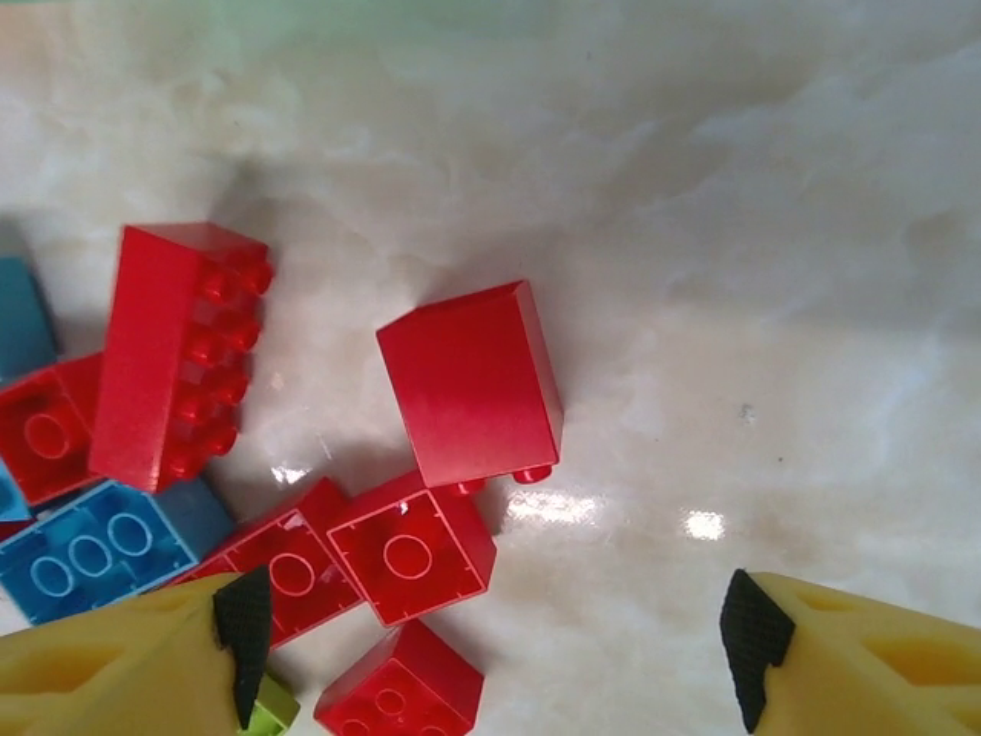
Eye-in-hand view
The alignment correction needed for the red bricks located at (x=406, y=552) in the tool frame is 22 millimetres left and 36 millimetres down.
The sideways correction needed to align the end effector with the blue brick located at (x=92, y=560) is 115 millimetres left.
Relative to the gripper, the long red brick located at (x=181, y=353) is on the left.
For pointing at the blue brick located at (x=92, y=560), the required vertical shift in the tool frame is down.
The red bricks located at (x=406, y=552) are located 66 millimetres from the end effector's fingertips.
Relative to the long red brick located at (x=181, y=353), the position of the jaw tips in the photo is lower.
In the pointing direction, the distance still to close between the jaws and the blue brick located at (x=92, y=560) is 63 millimetres.
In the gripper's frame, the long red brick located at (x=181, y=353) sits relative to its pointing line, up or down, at 16 millimetres up.
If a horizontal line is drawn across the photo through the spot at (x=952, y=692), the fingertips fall above it.
